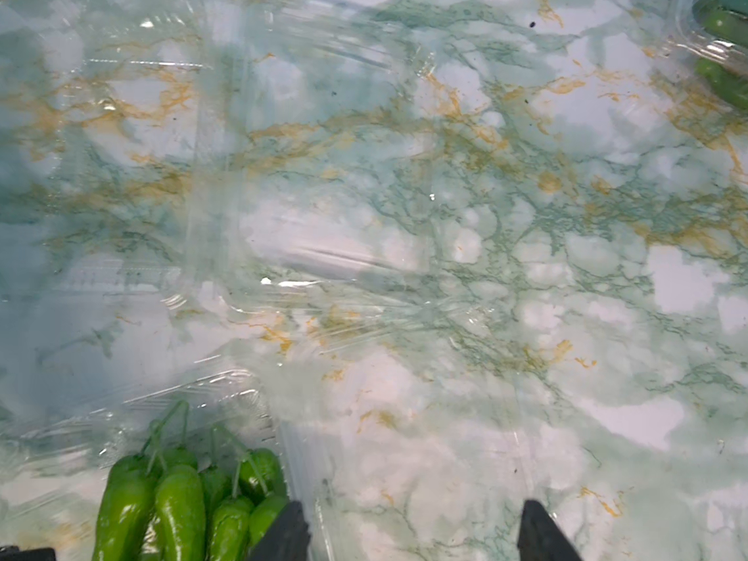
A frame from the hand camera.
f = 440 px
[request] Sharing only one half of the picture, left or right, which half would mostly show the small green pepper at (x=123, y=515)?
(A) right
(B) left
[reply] B
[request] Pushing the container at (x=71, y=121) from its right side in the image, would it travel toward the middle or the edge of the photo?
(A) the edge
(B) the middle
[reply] A
